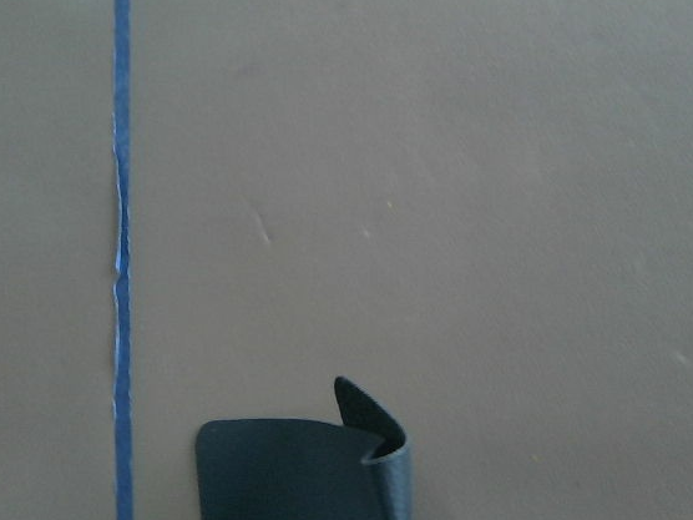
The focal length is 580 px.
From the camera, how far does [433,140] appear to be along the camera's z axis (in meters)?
0.212

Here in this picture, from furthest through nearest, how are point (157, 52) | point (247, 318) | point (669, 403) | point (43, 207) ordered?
point (43, 207), point (157, 52), point (247, 318), point (669, 403)

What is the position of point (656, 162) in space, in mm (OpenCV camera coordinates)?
(98, -31, 183)

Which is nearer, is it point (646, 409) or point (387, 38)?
point (646, 409)

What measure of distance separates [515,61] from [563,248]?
6.8 centimetres

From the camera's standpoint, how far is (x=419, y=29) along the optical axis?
8.54 inches

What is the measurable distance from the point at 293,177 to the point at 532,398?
12.4 cm

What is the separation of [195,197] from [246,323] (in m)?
0.062

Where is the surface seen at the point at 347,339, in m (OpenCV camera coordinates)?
(0.000, 0.031, 0.222)

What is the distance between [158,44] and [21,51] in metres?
0.097

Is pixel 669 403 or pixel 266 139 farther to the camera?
pixel 266 139

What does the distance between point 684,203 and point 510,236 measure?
5.4 cm

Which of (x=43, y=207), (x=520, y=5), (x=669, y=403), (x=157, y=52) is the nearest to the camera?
(x=669, y=403)

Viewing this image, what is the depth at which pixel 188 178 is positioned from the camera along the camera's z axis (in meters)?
0.259

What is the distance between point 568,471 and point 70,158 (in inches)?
10.43

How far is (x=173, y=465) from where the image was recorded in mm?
255

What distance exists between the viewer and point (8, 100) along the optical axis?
0.313 m

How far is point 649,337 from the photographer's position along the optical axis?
18.1 centimetres

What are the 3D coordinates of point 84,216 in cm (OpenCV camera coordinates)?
(-13.0, -2.2, 28.5)

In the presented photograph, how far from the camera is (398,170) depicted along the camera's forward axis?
0.713 feet

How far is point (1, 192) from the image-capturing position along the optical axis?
311 mm

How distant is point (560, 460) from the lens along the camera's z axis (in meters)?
0.190

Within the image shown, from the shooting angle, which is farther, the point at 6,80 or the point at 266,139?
the point at 6,80
